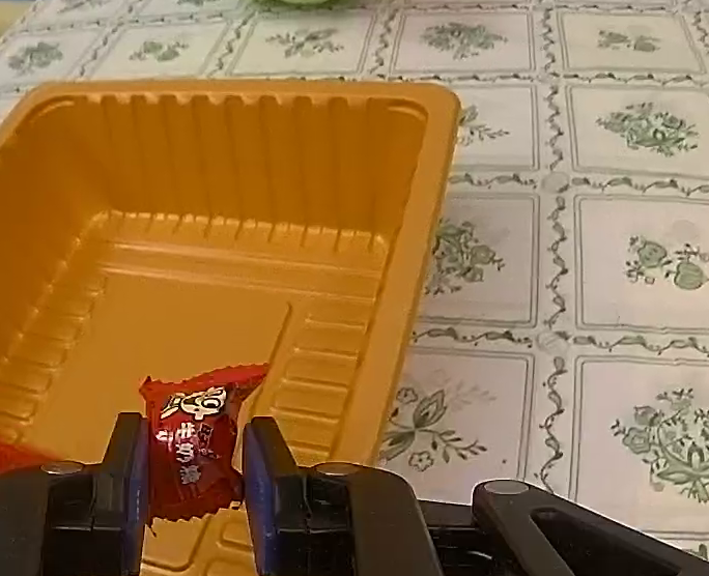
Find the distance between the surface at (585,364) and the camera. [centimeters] ~29.3 cm
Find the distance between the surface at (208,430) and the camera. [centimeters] ~13.2 cm
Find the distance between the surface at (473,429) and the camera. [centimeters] ~28.3 cm
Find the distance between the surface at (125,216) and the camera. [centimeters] ~38.2 cm
